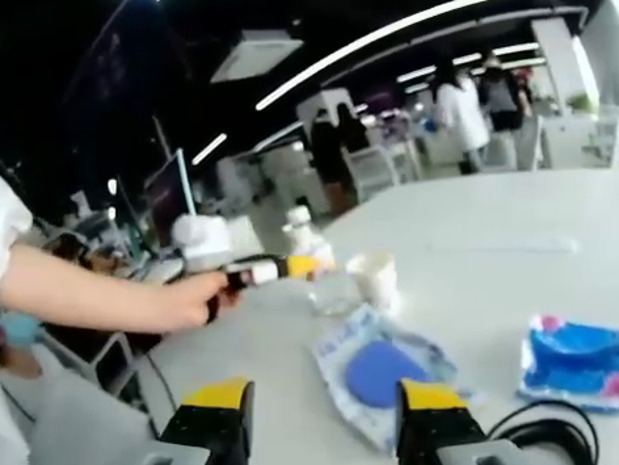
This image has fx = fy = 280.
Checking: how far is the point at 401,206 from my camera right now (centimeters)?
86.4 centimeters

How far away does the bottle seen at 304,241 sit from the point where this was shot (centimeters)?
41.9 centimeters

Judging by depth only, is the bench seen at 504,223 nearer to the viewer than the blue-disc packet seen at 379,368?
no

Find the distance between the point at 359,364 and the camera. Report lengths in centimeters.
29.4 centimeters

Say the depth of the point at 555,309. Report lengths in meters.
0.232 meters

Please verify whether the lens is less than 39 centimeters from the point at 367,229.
no

